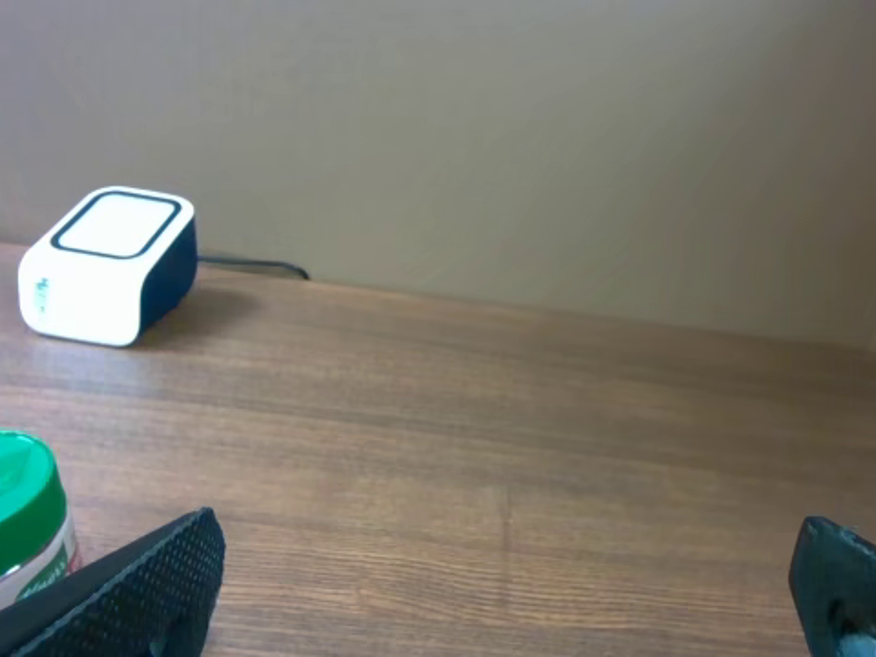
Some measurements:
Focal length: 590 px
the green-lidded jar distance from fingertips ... 0.210 meters
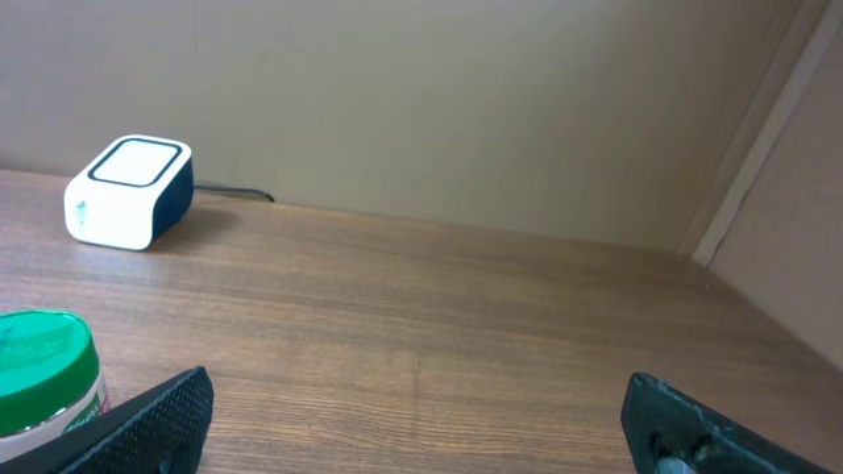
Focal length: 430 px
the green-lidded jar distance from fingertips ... 0.210 meters
